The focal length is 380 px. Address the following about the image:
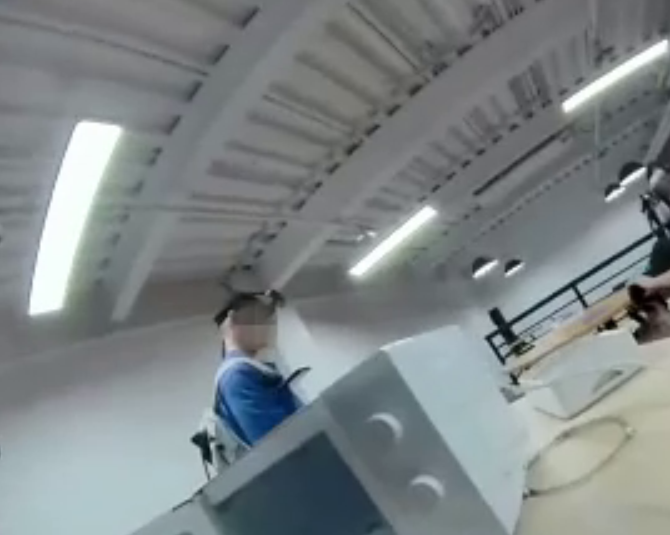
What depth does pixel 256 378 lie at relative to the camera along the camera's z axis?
47.23 inches

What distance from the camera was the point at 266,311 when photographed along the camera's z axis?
144.8cm

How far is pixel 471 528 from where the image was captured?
264 mm

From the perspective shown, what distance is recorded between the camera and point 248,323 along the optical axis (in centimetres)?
140.3

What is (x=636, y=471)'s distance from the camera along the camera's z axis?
23.7 centimetres

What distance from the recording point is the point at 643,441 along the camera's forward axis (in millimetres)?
276

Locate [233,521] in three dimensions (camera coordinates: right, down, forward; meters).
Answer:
(-0.167, 0.336, 0.474)

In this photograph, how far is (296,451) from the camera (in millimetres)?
413

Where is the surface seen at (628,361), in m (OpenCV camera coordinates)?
(0.487, 0.137, 0.491)

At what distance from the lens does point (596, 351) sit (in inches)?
20.80

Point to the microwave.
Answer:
[348, 468]
